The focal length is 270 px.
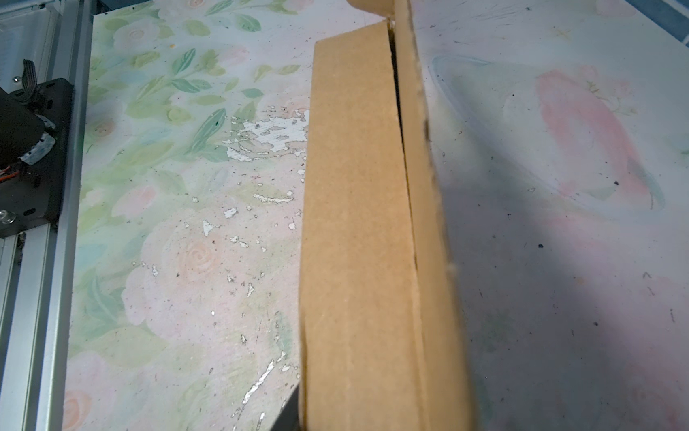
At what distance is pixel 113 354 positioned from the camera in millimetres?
231

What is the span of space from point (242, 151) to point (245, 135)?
0.022 metres

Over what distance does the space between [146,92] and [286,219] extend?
262mm

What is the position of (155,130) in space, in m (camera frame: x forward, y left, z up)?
(0.340, 0.215, 0.090)

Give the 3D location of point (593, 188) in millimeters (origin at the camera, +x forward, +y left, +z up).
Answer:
(244, -238, 24)

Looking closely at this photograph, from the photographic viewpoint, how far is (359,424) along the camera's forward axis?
0.061 m

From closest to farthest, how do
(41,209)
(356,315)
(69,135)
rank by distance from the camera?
(356,315) → (41,209) → (69,135)

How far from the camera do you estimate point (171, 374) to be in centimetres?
21.8

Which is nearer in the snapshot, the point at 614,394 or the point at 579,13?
the point at 614,394

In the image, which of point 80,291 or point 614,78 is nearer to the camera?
point 80,291

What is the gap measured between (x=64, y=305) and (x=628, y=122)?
0.570m

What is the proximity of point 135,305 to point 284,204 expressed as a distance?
0.489 ft

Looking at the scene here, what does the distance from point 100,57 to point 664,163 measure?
2.238ft

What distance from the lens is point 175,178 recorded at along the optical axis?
1.000ft

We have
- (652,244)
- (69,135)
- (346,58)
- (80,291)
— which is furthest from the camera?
(69,135)

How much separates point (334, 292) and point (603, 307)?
0.807 ft

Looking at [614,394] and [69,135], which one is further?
[69,135]

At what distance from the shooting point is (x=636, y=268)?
20.8cm

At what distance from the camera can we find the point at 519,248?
0.227 m

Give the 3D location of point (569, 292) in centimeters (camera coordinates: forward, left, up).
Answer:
(20.6, -18.4, -5.9)

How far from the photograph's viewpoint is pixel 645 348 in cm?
18.2

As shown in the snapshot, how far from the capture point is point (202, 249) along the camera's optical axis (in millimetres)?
264

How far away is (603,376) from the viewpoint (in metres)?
0.178
